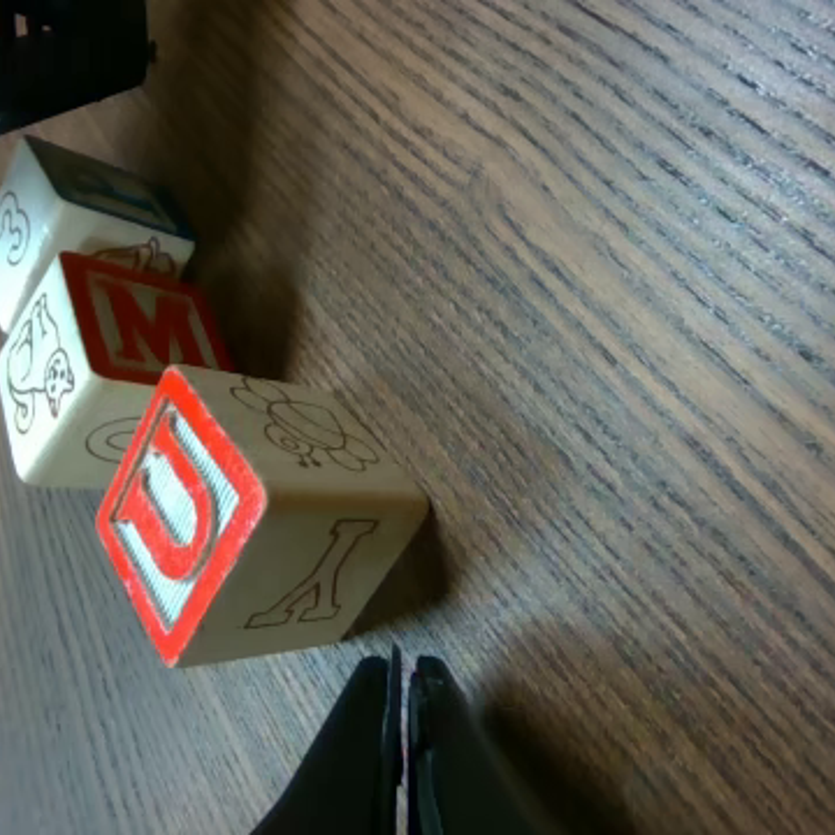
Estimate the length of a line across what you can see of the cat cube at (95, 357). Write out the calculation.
True size ≈ 4.0 cm
Endpoints: (10, 440), (172, 284)
Size in the image = √((172 − 10)² + (440 − 284)²) = 225 px
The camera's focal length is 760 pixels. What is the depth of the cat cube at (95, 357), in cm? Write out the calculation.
Depth = focal length × true size ÷ size in the image = 760 × 4.0 ÷ 225 = 13.5 cm
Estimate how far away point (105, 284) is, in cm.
13.2
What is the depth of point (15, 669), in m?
0.19
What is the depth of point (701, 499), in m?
0.08
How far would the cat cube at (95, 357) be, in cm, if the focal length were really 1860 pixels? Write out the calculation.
Depth = focal length × true size ÷ size in the image = 1860 × 4.0 ÷ 225 = 33.1 cm
